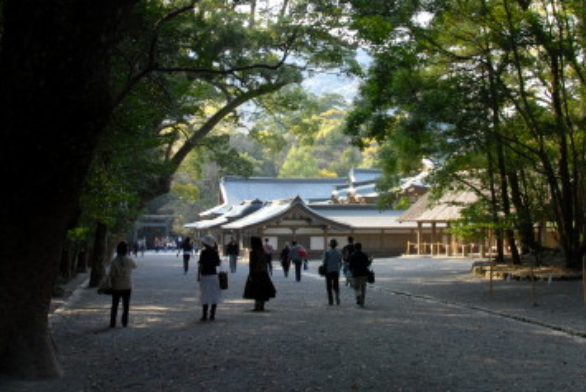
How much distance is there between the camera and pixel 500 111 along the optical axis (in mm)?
20613

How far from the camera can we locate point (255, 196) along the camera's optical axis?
58.4 meters

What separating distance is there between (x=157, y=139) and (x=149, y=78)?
18.8 feet

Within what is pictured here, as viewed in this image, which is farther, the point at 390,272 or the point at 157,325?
the point at 390,272

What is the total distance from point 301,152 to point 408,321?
216 ft

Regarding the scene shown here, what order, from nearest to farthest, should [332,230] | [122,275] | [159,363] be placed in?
[159,363] < [122,275] < [332,230]

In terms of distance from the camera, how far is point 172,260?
5048cm

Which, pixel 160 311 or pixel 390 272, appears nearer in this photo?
pixel 160 311

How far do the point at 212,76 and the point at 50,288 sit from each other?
12.3 meters

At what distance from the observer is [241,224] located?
4206 cm

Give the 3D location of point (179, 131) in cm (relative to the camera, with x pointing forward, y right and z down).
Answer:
(2563, -379, -217)

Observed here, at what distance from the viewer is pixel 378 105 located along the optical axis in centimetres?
2041

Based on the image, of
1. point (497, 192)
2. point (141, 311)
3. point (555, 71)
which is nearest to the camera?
point (141, 311)

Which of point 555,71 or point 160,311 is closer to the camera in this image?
point 160,311

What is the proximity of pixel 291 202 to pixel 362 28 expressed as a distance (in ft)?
81.1

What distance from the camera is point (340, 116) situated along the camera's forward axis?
7086cm

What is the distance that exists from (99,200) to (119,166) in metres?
2.09

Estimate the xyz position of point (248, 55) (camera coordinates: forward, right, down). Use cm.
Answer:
(1927, -113, -358)

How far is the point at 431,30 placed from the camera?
65.1 ft

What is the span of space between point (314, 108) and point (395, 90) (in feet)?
24.0

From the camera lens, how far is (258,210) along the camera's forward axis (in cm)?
4798

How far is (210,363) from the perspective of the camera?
30.1 feet

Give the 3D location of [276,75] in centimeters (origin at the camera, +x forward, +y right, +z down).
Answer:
(2134, -46, -340)
